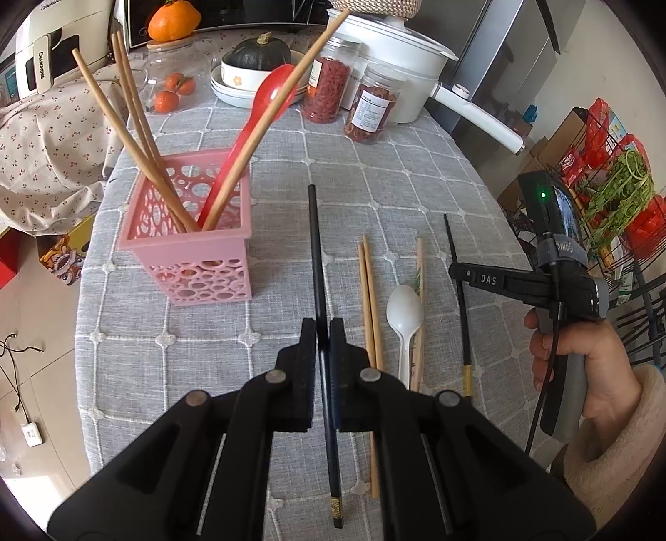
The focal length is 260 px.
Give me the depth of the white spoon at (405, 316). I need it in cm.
22 cm
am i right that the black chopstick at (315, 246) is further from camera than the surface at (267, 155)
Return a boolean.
false
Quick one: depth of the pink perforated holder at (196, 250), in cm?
13 cm
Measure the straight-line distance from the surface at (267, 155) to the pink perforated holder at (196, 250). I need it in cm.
21 cm
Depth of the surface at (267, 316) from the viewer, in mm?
206 mm
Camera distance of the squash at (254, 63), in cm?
29 cm
